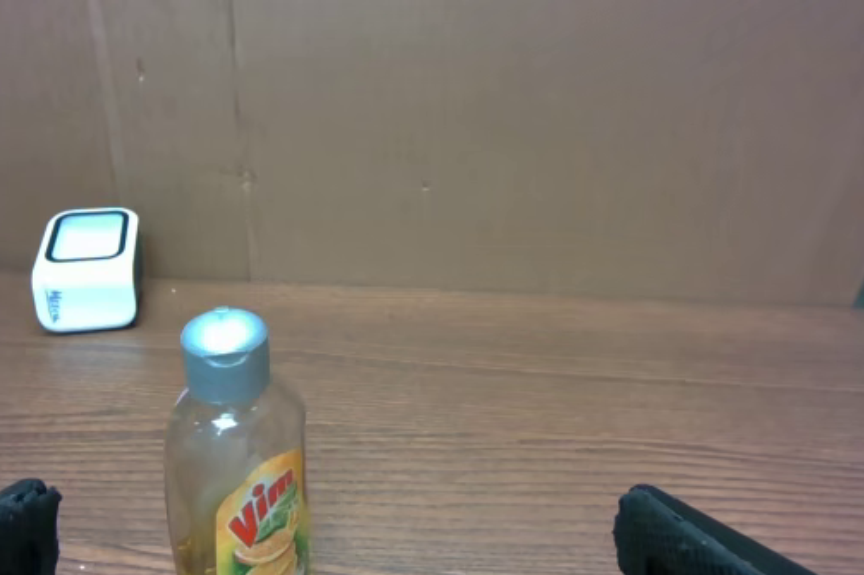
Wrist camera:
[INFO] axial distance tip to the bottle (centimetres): 9.3
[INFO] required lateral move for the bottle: left
